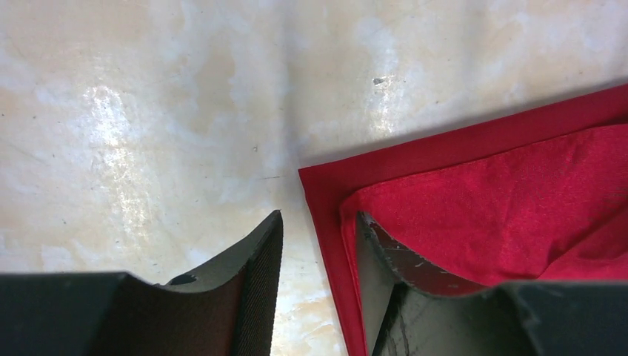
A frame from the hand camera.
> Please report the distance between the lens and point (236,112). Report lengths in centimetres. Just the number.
14.0
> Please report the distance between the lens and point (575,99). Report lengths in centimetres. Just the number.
16.6
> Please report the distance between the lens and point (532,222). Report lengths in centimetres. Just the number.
18.5
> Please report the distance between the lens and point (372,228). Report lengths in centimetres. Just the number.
12.0
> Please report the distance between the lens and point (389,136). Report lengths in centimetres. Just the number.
15.8
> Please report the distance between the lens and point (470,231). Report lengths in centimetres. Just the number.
18.3
